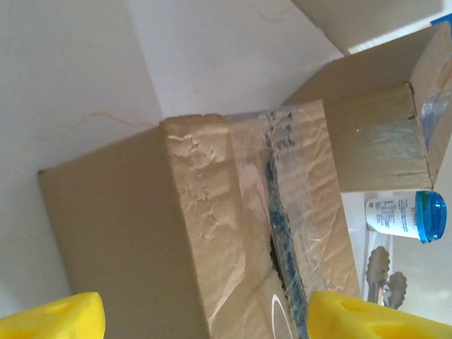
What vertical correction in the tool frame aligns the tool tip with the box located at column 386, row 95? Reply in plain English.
The up/down offset of the box located at column 386, row 95 from the tool axis, in the gripper frame, is 0.022m up.

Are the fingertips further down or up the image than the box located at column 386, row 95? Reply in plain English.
In the image, the fingertips appear further down.

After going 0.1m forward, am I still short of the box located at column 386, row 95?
yes

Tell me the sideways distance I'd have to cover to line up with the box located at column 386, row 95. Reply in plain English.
To line the gripper up with the box located at column 386, row 95, it needs to move 0.190m to the right.

